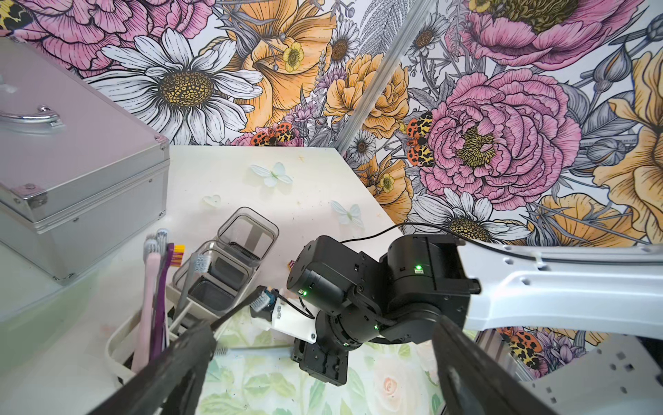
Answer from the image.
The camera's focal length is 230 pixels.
the box located at (84, 160) in-plane gripper correction	Left by 26.6 centimetres, up by 0.9 centimetres.
the box located at (84, 160) forward distance from tips along the approach axis	18.6 centimetres.
